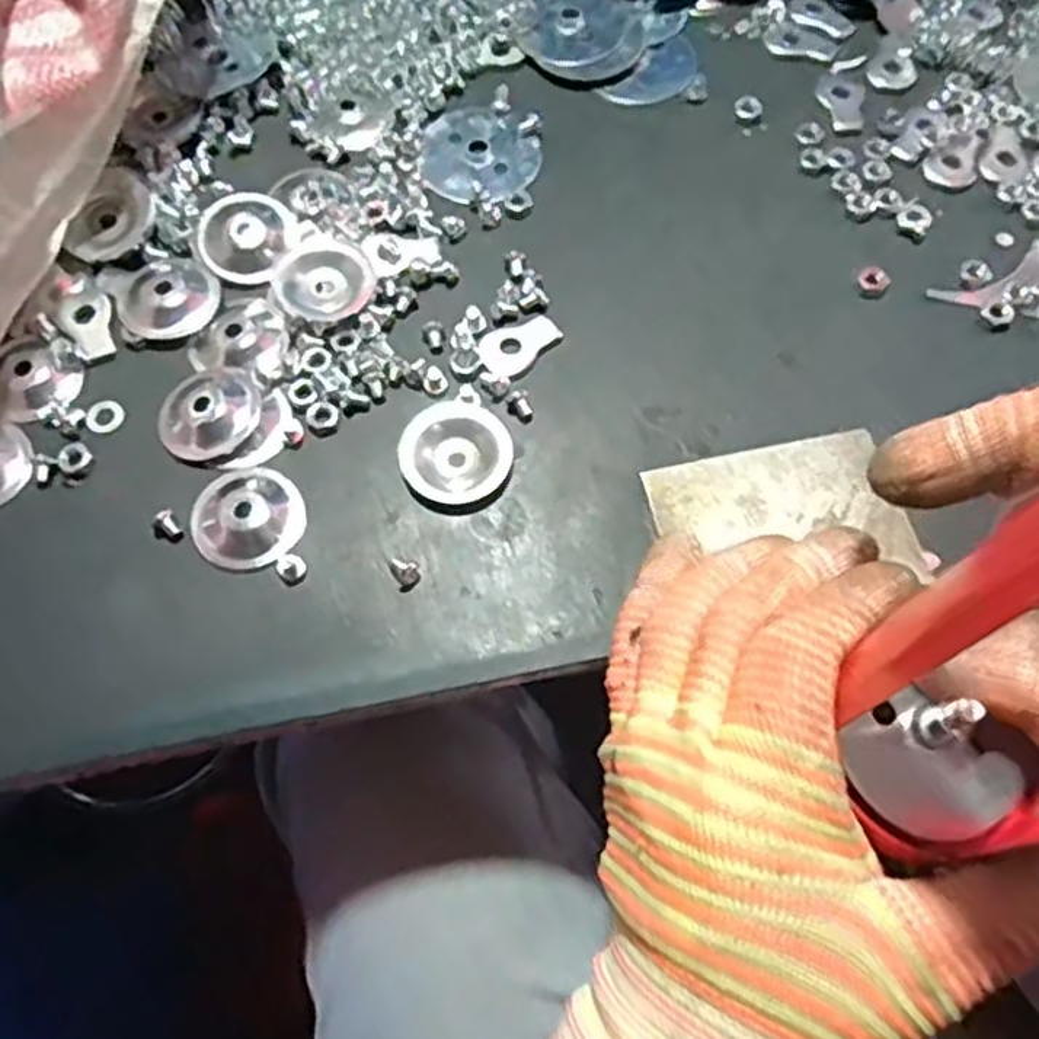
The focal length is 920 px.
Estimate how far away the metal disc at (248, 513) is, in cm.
28.4
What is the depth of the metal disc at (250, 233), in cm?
32.2
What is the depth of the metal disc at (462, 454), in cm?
28.8
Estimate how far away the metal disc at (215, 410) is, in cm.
29.9
